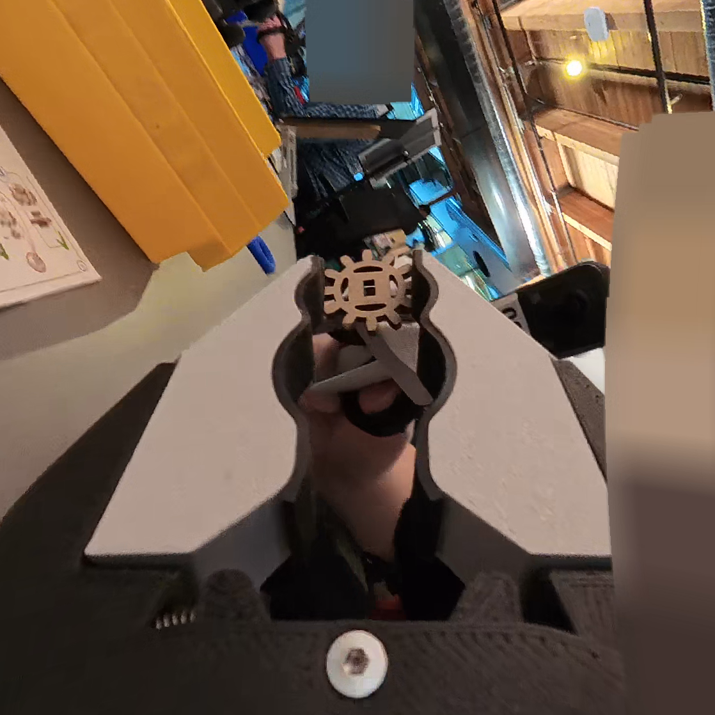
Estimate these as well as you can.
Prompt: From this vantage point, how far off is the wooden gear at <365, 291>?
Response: It's roughly 0.149m from the lens.

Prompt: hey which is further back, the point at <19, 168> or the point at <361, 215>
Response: The point at <361, 215> is deeper.

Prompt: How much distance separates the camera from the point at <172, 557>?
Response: Maybe 0.067m.

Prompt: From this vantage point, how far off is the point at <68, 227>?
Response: Depth: 0.270m.

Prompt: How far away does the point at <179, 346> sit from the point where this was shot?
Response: I'd say 0.328m.

